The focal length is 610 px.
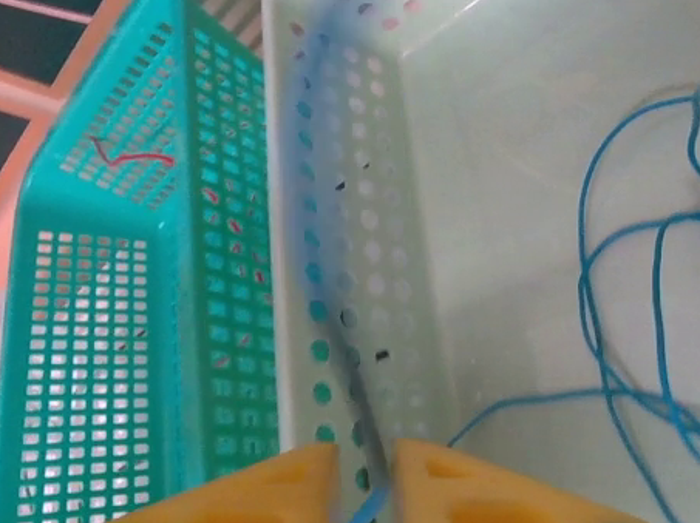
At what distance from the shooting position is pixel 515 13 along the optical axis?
263mm

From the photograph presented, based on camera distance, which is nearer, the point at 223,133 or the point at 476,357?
the point at 476,357

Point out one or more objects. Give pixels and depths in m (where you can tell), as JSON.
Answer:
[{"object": "teal basket", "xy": [93, 304], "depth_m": 0.442}, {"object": "pale green basket", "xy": [325, 179], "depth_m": 0.252}, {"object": "blue cable", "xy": [584, 258]}]

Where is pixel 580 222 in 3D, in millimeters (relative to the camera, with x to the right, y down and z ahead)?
(85, -14, 224)

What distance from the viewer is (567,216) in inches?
9.01

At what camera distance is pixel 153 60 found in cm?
34.8

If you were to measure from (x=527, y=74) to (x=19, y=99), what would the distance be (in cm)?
36.2

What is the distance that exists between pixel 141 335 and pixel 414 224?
26.0cm

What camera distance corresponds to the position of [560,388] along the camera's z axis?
0.220 m

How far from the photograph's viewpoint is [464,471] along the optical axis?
0.078m

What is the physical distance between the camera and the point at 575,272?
22.3cm

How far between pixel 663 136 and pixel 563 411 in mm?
102

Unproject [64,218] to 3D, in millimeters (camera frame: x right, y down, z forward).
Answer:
(-213, -32, 453)

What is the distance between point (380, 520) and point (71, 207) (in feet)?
1.143

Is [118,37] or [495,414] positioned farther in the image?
[118,37]

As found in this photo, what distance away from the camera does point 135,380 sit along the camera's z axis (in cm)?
43.4

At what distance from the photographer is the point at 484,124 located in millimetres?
266

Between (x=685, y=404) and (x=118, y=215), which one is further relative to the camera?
(x=118, y=215)
